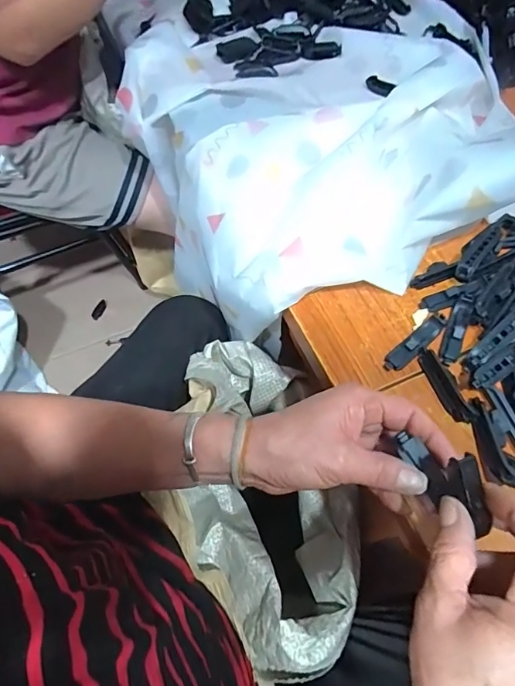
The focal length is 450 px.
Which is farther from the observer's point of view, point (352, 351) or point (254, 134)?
point (254, 134)

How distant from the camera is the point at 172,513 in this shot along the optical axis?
0.45m

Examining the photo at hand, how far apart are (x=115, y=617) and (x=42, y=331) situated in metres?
0.94

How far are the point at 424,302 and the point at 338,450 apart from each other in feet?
0.75

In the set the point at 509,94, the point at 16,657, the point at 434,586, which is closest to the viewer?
the point at 16,657

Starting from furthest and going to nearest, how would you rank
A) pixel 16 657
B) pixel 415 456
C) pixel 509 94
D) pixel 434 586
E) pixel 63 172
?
pixel 63 172 > pixel 509 94 > pixel 415 456 > pixel 434 586 > pixel 16 657

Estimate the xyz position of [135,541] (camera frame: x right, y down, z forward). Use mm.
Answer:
(-110, 179, 406)

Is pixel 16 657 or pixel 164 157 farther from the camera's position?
pixel 164 157

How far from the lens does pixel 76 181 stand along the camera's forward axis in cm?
70.5

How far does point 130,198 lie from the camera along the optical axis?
0.73 metres

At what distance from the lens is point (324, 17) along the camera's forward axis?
2.110 ft

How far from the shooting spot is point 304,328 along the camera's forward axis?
0.44m

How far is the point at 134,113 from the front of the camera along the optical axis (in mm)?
584

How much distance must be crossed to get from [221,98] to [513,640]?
1.934 feet

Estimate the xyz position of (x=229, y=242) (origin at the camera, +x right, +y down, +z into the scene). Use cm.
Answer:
(-3.1, -11.1, 49.8)

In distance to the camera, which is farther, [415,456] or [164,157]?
[164,157]

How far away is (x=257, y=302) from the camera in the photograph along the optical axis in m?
0.45

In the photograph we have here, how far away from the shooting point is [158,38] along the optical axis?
617 mm

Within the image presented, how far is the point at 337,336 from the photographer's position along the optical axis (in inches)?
17.02

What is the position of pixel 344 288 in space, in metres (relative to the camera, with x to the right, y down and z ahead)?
(0.089, -0.056, 0.458)

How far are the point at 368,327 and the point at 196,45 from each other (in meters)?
0.48

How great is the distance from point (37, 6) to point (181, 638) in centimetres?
63.9

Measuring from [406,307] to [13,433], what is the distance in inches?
14.17
